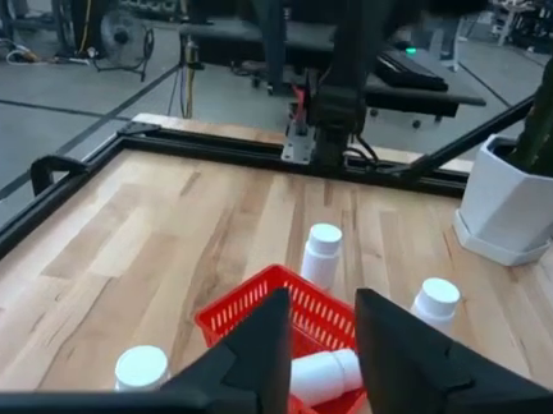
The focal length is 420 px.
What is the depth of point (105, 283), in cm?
45.5
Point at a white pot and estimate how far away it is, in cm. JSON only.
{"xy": [517, 202], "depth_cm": 51.2}
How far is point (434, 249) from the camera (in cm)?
58.2
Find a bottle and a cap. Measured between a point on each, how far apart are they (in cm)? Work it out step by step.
Bottle: at (321, 254), depth ≈ 45.6 cm
Cap: at (142, 366), depth ≈ 29.2 cm
Difference in the image plane ≈ 15.7 cm
Depth difference = 45.6 - 29.2 = 16.4 cm
Straight-line distance = √(difference in the image plane² + depth difference²) = √(15.7² + 16.4²) = 22.7 cm
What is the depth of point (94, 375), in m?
0.361
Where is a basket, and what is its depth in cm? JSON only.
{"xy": [321, 313], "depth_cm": 40.4}
